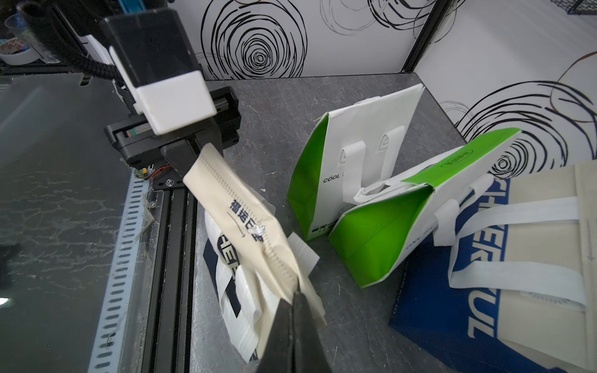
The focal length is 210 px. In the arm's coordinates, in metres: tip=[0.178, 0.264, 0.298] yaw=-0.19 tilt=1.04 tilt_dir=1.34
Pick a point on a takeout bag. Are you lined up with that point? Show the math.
Takeout bag: pixel (365, 231)
Spot straight below the gripper: (278, 323)
Error right in the picture ~ 0.114 m
Error up in the picture ~ 0.102 m
Picture right, in the arm's axes = (cos(yaw), sin(yaw)) = (cos(-0.19), sin(-0.19)) = (0.982, -0.189)
Picture up, in the arm's axes = (-sin(yaw), cos(yaw)) = (0.189, 0.982)
Move = error right * picture right + error up * picture up = 0.114 * (0.982, -0.189) + 0.102 * (0.189, 0.982) = (0.131, 0.079) m
Target = tip + move = (0.178, 0.264) + (0.131, 0.079) = (0.309, 0.343) m
Distance to move = sqrt(0.131**2 + 0.079**2) = 0.153 m
Lined up (within 0.02 m)? 0.153 >= 0.02, so no
